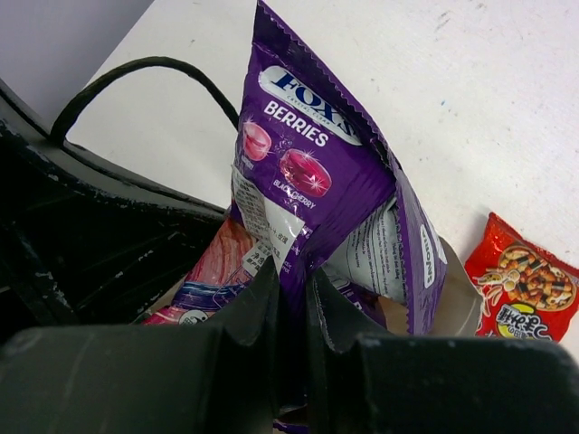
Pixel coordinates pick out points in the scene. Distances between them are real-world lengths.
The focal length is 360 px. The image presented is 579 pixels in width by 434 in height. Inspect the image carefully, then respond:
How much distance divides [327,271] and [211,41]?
15.32 inches

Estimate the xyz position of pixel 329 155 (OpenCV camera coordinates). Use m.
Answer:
(0.010, -0.021, 0.112)

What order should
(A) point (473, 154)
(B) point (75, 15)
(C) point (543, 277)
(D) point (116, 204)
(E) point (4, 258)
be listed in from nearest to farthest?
(E) point (4, 258) → (D) point (116, 204) → (C) point (543, 277) → (A) point (473, 154) → (B) point (75, 15)

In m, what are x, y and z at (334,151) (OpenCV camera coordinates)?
(0.012, -0.022, 0.112)

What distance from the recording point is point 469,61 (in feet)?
1.20

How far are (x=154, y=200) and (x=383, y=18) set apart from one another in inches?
14.22

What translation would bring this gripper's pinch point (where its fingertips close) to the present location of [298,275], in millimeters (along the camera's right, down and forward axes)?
(2, -2, -41)

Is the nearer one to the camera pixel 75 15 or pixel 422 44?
pixel 422 44

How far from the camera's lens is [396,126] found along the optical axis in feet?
1.23

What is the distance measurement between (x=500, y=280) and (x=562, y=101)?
0.19 metres

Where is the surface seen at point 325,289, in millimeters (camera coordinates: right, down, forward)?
(8, 20, 104)

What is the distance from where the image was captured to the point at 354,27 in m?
0.39

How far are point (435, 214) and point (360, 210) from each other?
0.895ft

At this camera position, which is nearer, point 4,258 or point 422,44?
point 4,258

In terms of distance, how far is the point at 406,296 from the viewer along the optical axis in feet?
0.42

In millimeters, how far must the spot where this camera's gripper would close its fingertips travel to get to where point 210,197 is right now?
280

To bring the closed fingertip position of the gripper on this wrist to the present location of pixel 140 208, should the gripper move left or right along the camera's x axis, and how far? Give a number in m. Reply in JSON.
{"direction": "left", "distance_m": 0.053}

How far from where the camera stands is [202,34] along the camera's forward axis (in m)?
0.43

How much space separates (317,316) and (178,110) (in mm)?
402

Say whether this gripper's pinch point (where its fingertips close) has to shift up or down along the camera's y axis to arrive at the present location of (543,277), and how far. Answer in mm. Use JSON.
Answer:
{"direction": "down", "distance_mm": 30}

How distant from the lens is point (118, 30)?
47.0cm

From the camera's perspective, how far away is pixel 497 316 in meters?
0.31

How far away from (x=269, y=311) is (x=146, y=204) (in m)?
0.07

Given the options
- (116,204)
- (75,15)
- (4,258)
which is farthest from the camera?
(75,15)

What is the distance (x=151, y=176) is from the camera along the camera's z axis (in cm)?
42.5

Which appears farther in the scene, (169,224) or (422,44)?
(422,44)

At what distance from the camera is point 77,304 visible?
12.4 centimetres
